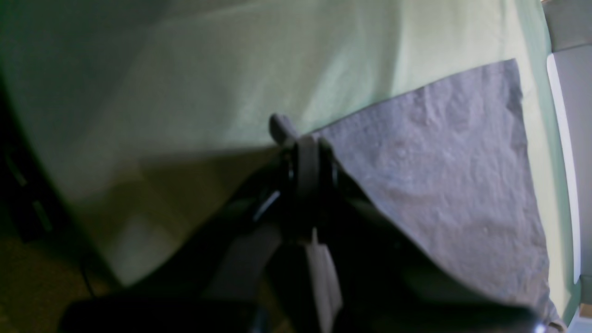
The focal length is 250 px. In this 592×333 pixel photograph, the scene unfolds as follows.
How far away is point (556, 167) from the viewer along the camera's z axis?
466mm

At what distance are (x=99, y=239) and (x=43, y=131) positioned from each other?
69mm

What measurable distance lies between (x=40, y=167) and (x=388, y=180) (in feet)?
0.879

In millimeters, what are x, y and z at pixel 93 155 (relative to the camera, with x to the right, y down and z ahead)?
(-125, -8, 150)

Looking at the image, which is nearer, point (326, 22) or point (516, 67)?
point (326, 22)

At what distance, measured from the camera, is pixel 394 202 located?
0.868ft

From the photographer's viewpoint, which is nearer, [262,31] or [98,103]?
[98,103]

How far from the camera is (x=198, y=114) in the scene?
0.589 feet

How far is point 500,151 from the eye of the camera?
0.367 metres

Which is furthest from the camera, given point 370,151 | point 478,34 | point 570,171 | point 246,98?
point 570,171

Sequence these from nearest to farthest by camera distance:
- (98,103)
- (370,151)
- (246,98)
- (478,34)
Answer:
1. (98,103)
2. (246,98)
3. (370,151)
4. (478,34)

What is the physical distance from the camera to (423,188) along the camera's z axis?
0.285m

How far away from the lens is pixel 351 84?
0.246m

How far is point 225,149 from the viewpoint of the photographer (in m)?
0.186

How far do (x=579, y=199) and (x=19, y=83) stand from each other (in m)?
0.885

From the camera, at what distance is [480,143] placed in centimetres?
34.4

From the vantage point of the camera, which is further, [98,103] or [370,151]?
[370,151]

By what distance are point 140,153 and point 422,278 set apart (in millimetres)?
172

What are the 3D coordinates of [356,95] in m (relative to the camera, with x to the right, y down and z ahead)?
(0.055, -0.074, 0.249)

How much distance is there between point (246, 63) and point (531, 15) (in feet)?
1.898

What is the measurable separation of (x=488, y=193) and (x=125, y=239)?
413mm

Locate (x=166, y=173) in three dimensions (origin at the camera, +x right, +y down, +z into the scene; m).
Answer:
(-0.090, 0.003, 0.167)

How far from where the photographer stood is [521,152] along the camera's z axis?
0.397 metres
